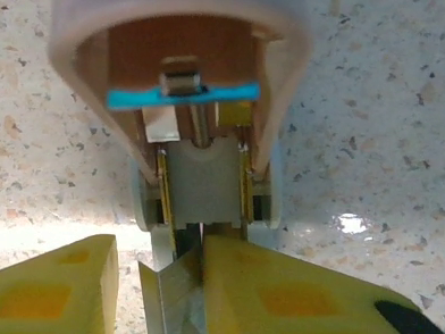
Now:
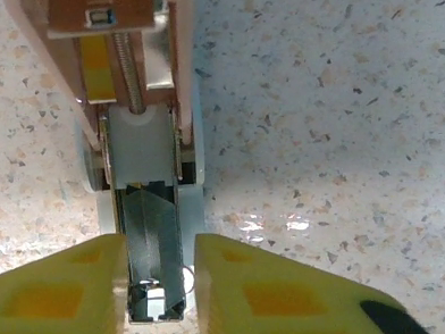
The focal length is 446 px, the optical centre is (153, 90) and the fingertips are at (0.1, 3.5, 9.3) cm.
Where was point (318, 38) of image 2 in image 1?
[419, 46]
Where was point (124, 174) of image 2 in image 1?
[184, 213]
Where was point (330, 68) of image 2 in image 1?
[434, 83]
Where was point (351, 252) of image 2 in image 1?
out of view
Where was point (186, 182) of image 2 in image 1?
[256, 219]
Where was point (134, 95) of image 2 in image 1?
[199, 128]
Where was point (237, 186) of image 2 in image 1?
[314, 217]
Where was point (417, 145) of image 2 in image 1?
out of view
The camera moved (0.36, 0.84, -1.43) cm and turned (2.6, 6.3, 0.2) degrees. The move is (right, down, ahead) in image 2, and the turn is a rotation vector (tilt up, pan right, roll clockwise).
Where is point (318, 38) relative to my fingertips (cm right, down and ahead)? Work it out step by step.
Same point in image 1: (419, 46)
Lens distortion: small
Corrected for the turn = (419, 46) rotated by (-2.6, -6.3, -0.2) degrees = (356, 67)
Disparity in x = 356 - 318 = 38 px
Pixels from centre = 356 - 153 = 203 px
Depth = (focal length * move right - pixels from centre * move ahead) / disparity = (446 * 0.36 - 203 * (-1.43)) / 38 = (160.56 - (-290.29)) / 38 = 450.85 / 38 = 11.9 cm
Right of the camera = (x - centre x) * depth / focal length = (318 - 153) * 11.9 / 446 = 4.4 cm
Down from the camera = (y - centre y) * depth / focal length = (38 - 90) * 11.9 / 446 = -1.4 cm
Offset = (right, down, depth) - fingertips = (4.4, -1.4, 11.9) - (0.1, 3.5, 9.3) = (4.3, -4.9, 2.6) cm
Between the fingers? no
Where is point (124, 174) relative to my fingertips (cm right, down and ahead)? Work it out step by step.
Same point in image 1: (184, 213)
Lens distortion: small
Corrected for the turn = (184, 213) rotated by (-2.6, -6.3, -0.2) degrees = (135, 235)
Disparity in y = 235 - 174 = 61 px
Pixels from centre = 235 - 90 = 145 px
Depth = (focal length * move down - pixels from centre * move ahead) / disparity = (446 * 0.84 - 145 * (-1.43)) / 61 = (374.64 - (-207.35)) / 61 = 581.99 / 61 = 9.5 cm
Right of the camera = (x - centre x) * depth / focal length = (124 - 153) * 9.5 / 446 = -0.6 cm
Down from the camera = (y - centre y) * depth / focal length = (174 - 90) * 9.5 / 446 = 1.8 cm
Offset = (right, down, depth) - fingertips = (-0.6, 1.8, 9.5) - (0.1, 3.5, 9.3) = (-0.7, -1.7, 0.2) cm
Between the fingers? maybe
